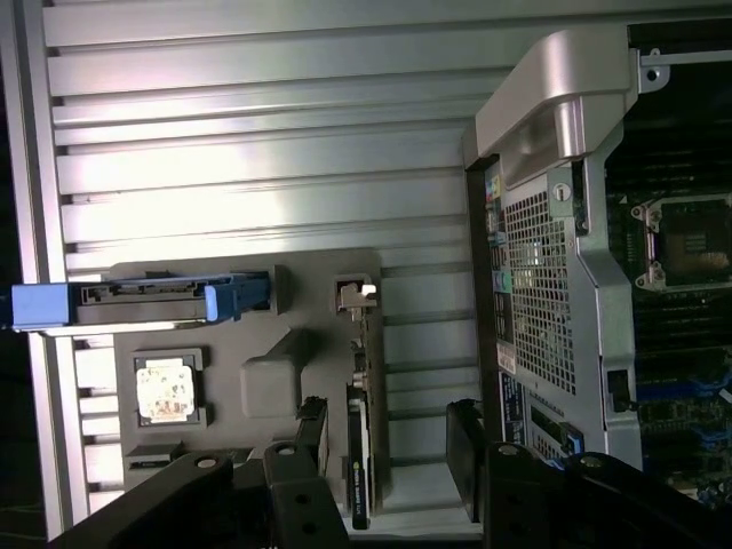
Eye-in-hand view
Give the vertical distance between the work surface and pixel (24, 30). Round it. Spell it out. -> zero centimetres
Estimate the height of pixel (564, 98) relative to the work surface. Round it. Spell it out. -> sixteen centimetres
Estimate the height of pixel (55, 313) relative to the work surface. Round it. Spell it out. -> sixteen centimetres
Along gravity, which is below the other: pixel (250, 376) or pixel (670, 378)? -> pixel (670, 378)
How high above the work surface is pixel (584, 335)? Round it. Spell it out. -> fifteen centimetres
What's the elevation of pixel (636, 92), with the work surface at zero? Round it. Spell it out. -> sixteen centimetres
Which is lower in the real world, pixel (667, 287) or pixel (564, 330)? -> pixel (667, 287)
